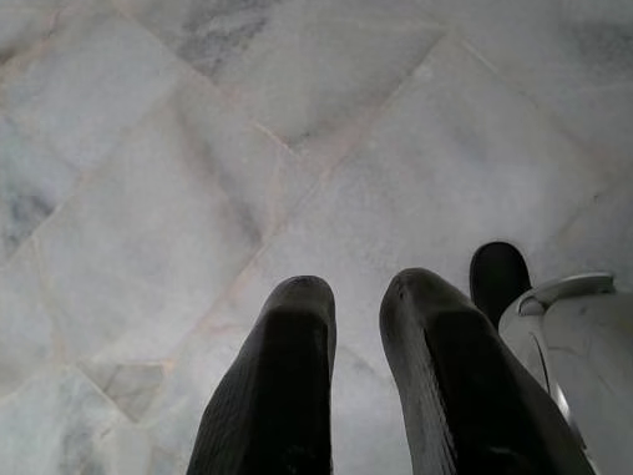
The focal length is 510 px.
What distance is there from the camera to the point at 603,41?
601 mm

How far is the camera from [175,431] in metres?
0.727

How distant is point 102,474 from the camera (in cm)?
76.0

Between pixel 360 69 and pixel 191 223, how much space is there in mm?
315

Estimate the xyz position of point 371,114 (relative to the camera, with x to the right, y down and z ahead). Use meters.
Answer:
(0.073, -0.161, 0.663)

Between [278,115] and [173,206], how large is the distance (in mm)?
198

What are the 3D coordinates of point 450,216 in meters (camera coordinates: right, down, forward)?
(0.170, -0.027, 0.640)

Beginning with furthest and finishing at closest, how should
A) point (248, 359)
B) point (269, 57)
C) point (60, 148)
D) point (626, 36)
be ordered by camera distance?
1. point (60, 148)
2. point (269, 57)
3. point (626, 36)
4. point (248, 359)

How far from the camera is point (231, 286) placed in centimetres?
70.6

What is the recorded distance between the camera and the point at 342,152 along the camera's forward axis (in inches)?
26.45

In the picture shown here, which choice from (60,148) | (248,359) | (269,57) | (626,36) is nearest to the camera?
(248,359)

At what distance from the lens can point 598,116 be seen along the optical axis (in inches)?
23.73

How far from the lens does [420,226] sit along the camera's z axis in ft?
2.128

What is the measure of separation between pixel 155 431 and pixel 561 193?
64.7 cm

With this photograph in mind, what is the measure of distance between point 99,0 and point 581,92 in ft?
2.256

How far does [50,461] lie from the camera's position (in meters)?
0.785

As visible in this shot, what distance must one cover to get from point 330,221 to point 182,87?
0.948 ft

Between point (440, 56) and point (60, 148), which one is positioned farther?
point (60, 148)

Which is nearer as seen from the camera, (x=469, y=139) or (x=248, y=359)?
(x=248, y=359)

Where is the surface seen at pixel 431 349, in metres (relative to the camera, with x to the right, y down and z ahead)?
(0.016, 0.015, 0.068)

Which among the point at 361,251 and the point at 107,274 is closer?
the point at 361,251

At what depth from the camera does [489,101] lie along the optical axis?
2.068ft

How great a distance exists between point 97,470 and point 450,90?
0.752 metres
